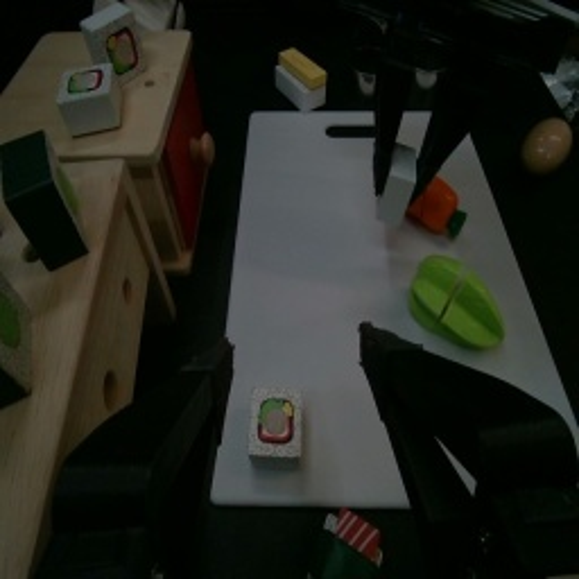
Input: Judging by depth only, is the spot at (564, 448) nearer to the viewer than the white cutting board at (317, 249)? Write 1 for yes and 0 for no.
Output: 1
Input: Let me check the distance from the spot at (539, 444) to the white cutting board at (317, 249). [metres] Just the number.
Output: 0.289
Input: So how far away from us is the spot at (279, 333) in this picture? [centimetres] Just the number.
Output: 30.4
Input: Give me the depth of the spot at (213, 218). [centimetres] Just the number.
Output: 37.7
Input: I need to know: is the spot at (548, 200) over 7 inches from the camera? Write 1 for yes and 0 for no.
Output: 1
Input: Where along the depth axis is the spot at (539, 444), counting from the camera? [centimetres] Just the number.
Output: 6.1
